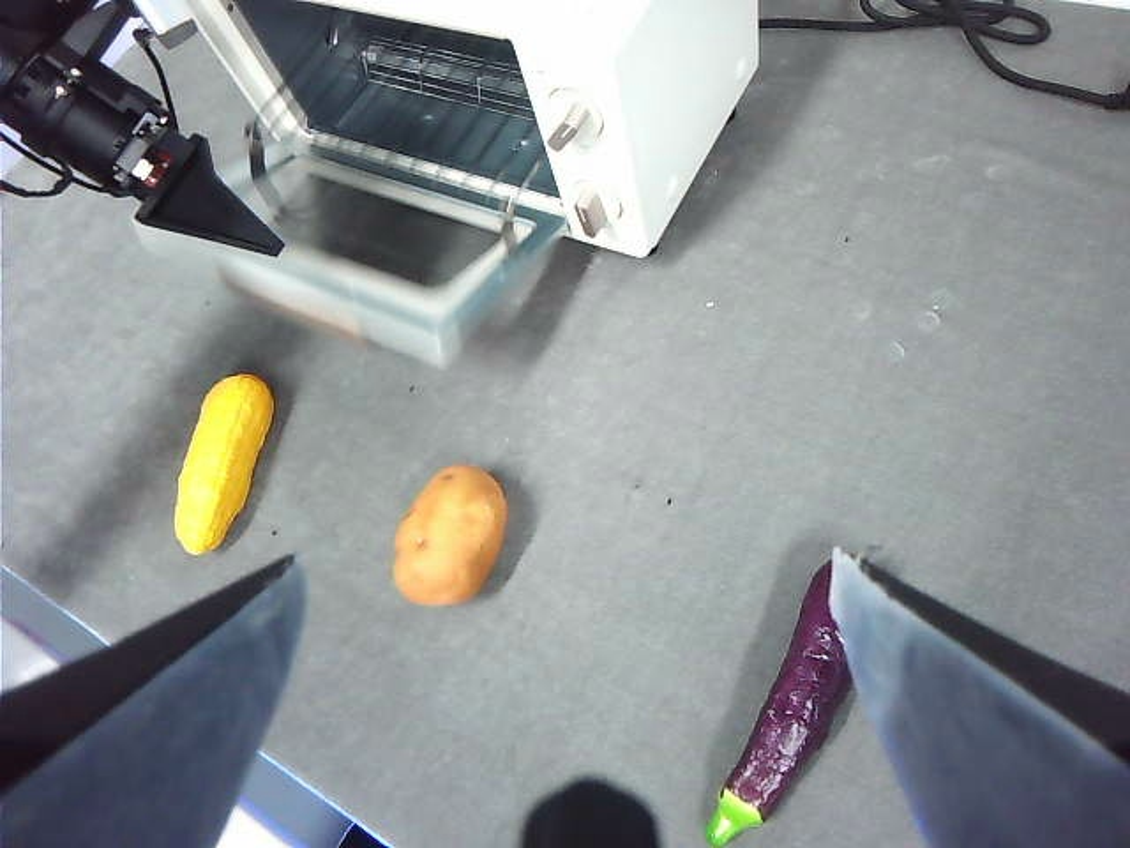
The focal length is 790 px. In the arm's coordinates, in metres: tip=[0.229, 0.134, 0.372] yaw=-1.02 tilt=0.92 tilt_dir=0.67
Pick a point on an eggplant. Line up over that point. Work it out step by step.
Eggplant: at (814, 679)
Going straight down, the gripper lands at: (669, 803)
Gap right in the image ≈ 0.081 m
Gap up in the image ≈ 0.055 m
Image right, in the arm's axes = (cos(yaw), sin(yaw)) = (cos(-1.02), sin(-1.02)) = (0.523, -0.852)
Image up, in the arm's axes = (-sin(yaw), cos(yaw)) = (0.852, 0.523)
Move = gap right · image right + gap up · image up = 0.081 · (0.523, -0.852) + 0.055 · (0.852, 0.523) = (0.089, -0.040) m
Target = tip + move = (0.229, 0.134) + (0.089, -0.040) = (0.318, 0.094) m
Distance to move = √(0.089² + (-0.040)²) = 0.098 m
Lined up to begin with (within 0.02 m)? 0.098 ≥ 0.02, so no
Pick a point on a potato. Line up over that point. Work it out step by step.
Potato: at (452, 529)
Going straight down, the gripper lands at: (669, 803)
Gap right in the image ≈ -0.120 m
Gap up in the image ≈ 0.144 m
Image right, in the arm's axes = (cos(yaw), sin(yaw)) = (cos(-1.02), sin(-1.02)) = (0.523, -0.852)
Image up, in the arm's axes = (-sin(yaw), cos(yaw)) = (0.852, 0.523)
Move = gap right · image right + gap up · image up = -0.120 · (0.523, -0.852) + 0.144 · (0.852, 0.523) = (0.060, 0.178) m
Target = tip + move = (0.229, 0.134) + (0.060, 0.178) = (0.289, 0.312) m
Distance to move = √(0.060² + 0.178²) = 0.188 m
Lined up to begin with (within 0.02 m)? 0.188 ≥ 0.02, so no
